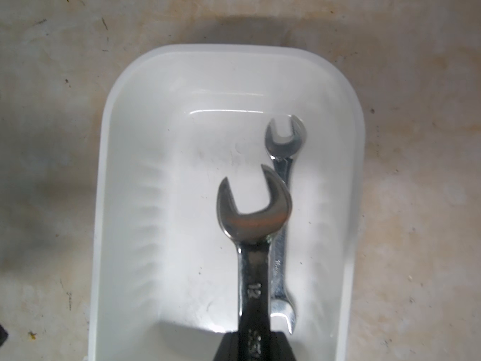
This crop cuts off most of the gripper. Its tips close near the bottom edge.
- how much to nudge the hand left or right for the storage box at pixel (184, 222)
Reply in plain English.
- Relative to the jaws, the side-to-side position of the storage box at pixel (184, 222) is 5.2 cm to the left.
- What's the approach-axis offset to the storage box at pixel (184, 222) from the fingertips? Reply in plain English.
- The approach depth from the fingertips to the storage box at pixel (184, 222) is about 12.7 cm.
